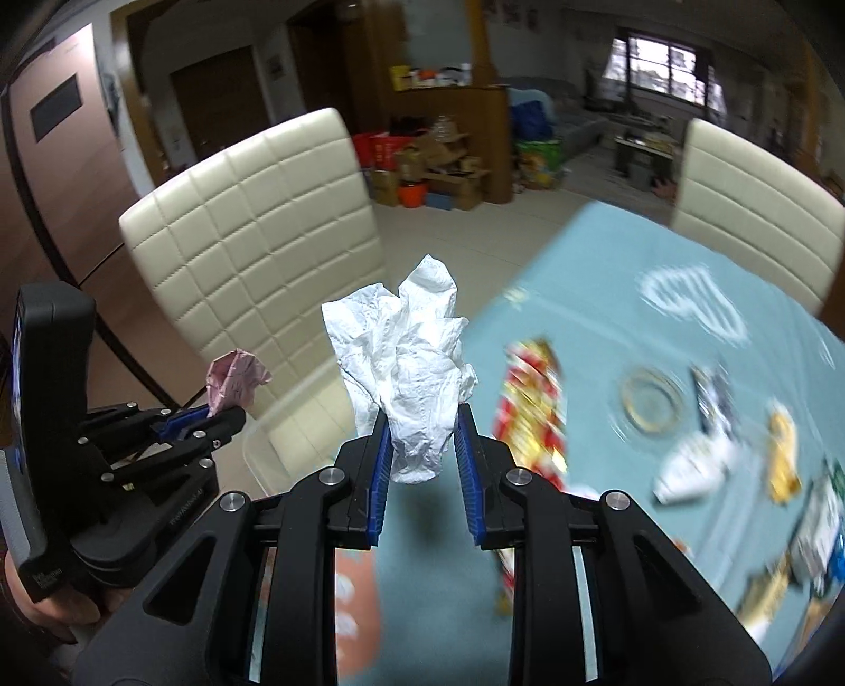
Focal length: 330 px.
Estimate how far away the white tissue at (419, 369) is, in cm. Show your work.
True size ≈ 4.9 cm
Edges: (347, 391), (461, 357)
Size in the image = √((461 - 347)² + (391 - 357)²) = 119 px
Depth = focal length · true size / size in the image = 330 · 4.9 / 119 = 13.6 cm
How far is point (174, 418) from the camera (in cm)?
14.8
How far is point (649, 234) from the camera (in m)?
0.396
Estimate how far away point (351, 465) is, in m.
0.084
